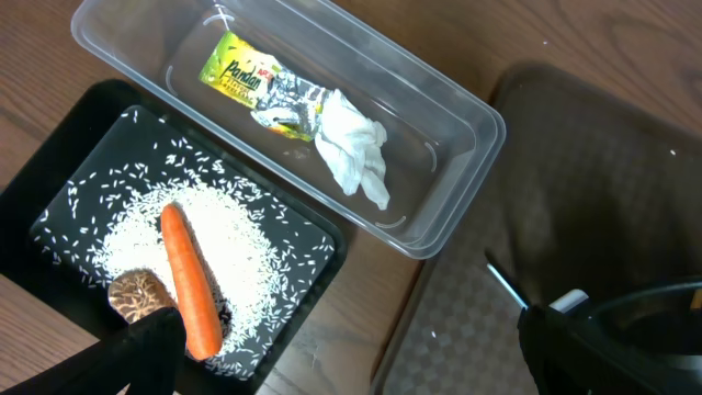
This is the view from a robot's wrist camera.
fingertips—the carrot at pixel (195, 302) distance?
0.263 m
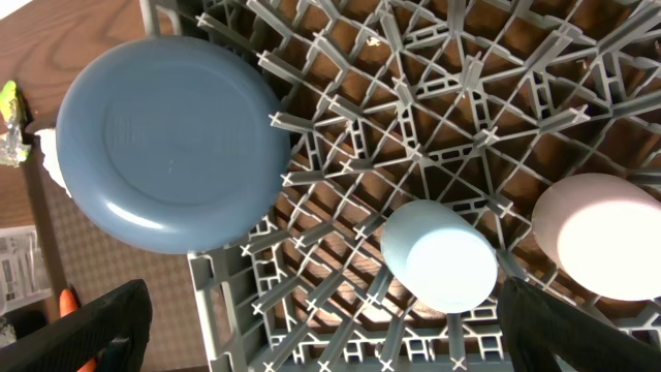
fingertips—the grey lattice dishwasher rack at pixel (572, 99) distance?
0.294 m
